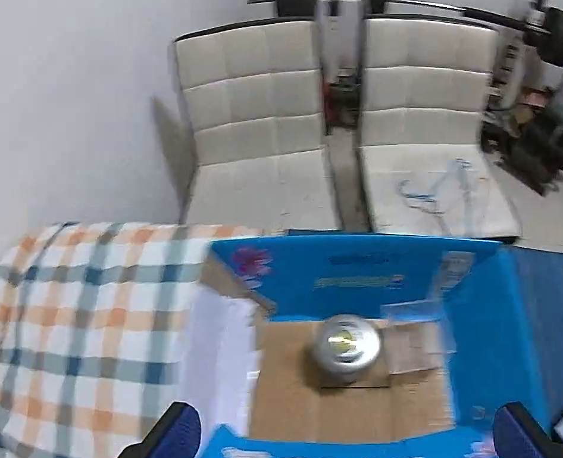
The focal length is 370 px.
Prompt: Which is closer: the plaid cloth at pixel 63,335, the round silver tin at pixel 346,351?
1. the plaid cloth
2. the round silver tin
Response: 2

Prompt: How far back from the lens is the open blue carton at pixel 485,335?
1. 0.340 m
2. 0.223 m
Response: 1

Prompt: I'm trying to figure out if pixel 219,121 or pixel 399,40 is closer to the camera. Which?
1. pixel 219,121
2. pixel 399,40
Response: 2

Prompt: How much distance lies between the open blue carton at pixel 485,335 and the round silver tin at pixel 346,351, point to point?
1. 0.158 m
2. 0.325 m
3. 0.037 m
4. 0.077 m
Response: 1

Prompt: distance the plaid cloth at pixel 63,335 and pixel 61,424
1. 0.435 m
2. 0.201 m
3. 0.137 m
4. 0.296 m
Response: 3

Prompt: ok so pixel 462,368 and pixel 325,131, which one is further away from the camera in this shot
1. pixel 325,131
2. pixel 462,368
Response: 1

